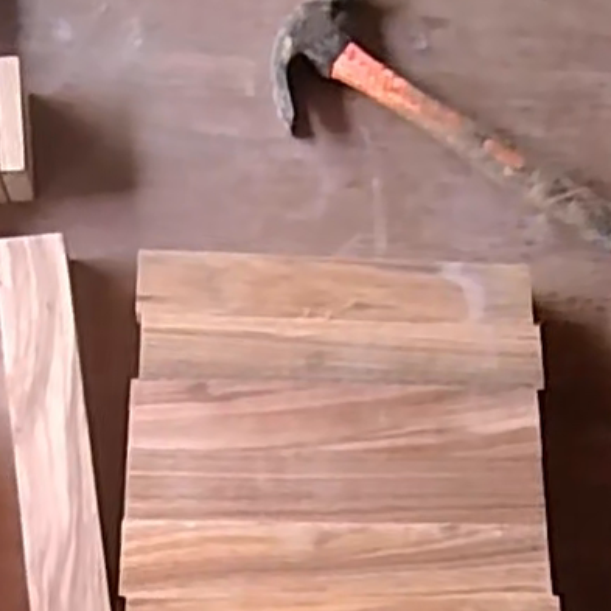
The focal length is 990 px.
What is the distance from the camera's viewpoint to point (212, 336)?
604 mm

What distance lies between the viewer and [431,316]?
24.51 inches

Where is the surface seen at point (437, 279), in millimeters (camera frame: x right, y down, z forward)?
(84, -16, 632)

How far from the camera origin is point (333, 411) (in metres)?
0.597

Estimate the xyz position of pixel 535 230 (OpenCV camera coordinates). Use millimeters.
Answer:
(160, -51, 695)

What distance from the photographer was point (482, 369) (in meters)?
0.613

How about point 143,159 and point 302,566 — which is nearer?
point 302,566

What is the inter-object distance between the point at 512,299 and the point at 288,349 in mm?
146

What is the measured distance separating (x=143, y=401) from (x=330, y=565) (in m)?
0.146

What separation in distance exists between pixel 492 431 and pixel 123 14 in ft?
1.271

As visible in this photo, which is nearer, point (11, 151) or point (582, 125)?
point (11, 151)

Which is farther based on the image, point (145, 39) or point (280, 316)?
point (145, 39)

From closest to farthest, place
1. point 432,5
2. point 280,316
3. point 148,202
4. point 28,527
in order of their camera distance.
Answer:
point 28,527 < point 280,316 < point 148,202 < point 432,5

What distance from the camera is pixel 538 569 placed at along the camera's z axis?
22.65 inches

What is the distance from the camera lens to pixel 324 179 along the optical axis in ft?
2.261

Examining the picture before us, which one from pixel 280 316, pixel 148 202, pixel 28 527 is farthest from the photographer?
pixel 148 202

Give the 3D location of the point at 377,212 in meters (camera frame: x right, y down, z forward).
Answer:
(0.049, -0.064, 0.690)

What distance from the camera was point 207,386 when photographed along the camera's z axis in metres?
0.595

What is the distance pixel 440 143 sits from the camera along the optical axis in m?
0.687

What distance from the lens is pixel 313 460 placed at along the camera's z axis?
0.586 m

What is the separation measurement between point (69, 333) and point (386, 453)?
8.04 inches

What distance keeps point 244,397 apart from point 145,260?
4.12 inches

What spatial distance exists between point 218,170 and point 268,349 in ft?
0.479
